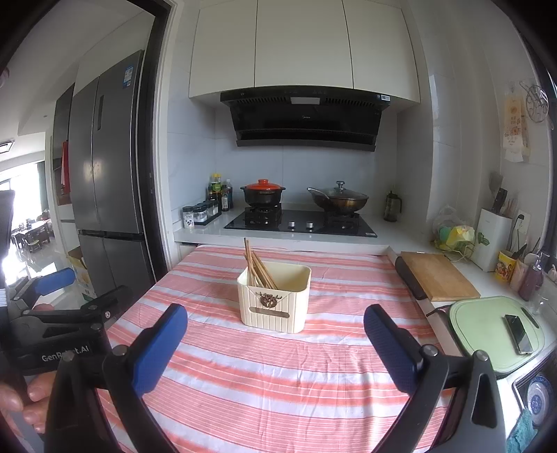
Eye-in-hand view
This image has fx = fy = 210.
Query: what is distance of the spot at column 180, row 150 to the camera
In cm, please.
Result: 97.5 cm
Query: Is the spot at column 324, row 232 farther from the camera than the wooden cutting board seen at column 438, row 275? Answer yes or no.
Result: Yes
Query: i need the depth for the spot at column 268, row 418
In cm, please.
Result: 27.2 cm
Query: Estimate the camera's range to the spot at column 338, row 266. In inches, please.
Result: 31.2 in
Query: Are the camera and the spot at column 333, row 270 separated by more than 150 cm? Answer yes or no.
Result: No
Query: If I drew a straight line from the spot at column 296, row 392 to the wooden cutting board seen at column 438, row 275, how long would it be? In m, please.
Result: 0.571 m
